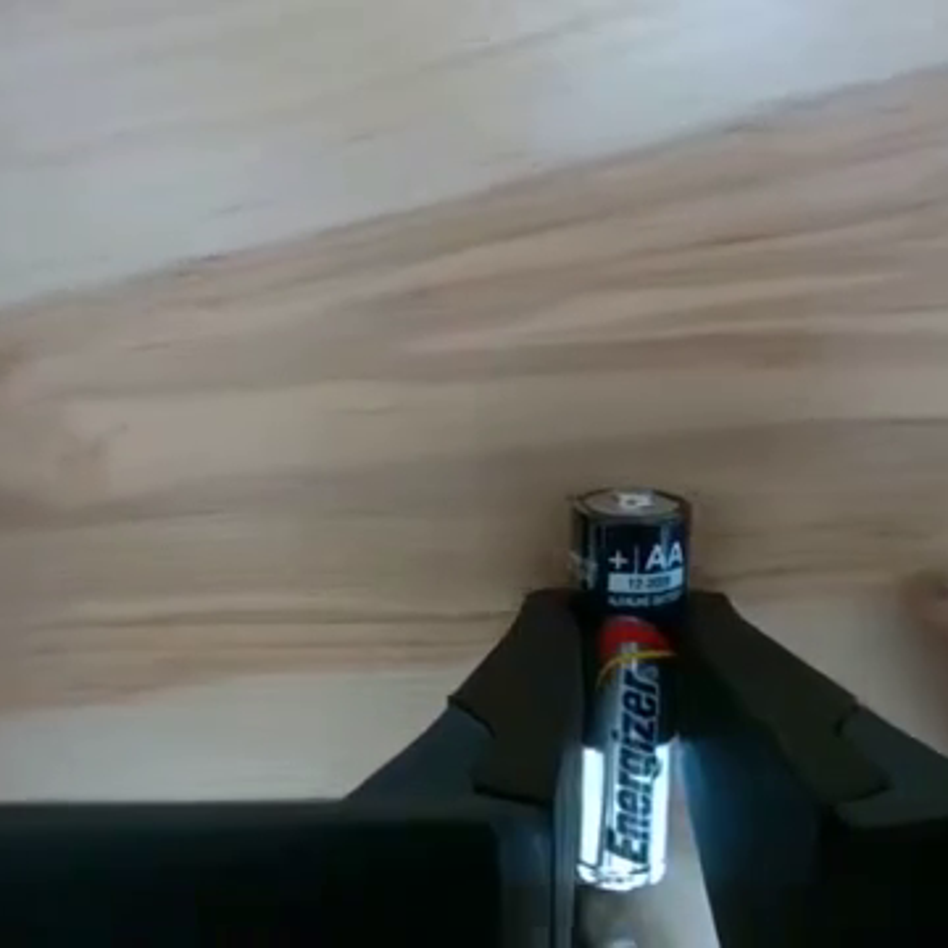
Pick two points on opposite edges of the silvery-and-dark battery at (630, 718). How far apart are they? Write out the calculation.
Actual size ~ 4.7 cm
Edges: (630, 491), (630, 888)
Apparent size = 888 - 491 = 397 px
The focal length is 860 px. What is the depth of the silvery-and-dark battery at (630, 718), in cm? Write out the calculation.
Distance from the camera = focal length * actual size / apparent size = 860 * 4.7 / 397 = 10.2 cm
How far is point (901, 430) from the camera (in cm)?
9.4
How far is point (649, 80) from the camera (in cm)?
9.0
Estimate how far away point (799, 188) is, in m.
0.09
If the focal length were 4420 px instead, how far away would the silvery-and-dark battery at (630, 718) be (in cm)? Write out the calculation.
Distance from the camera = focal length * actual size / apparent size = 4420 * 4.7 / 397 = 52.3 cm
